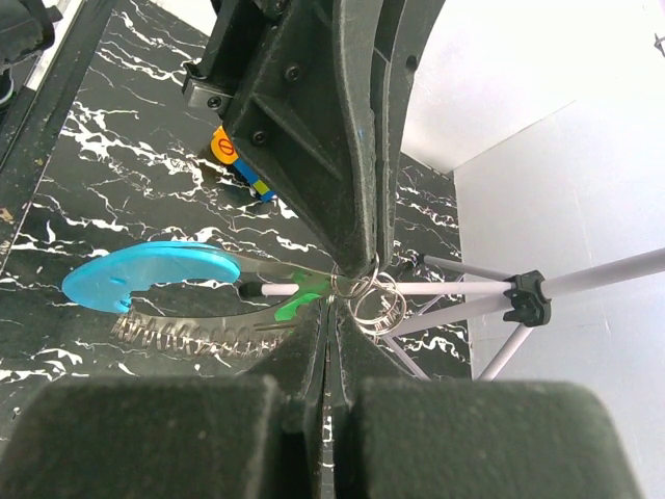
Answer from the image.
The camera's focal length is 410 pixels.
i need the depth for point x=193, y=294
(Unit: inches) roughly 18.5 in
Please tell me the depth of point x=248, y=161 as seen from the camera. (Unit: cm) roughly 16.4 cm
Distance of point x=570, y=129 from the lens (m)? roughly 0.740 m
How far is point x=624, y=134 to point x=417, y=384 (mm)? roughly 812 mm
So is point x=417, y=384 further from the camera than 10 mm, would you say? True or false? true
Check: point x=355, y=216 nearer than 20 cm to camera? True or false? true
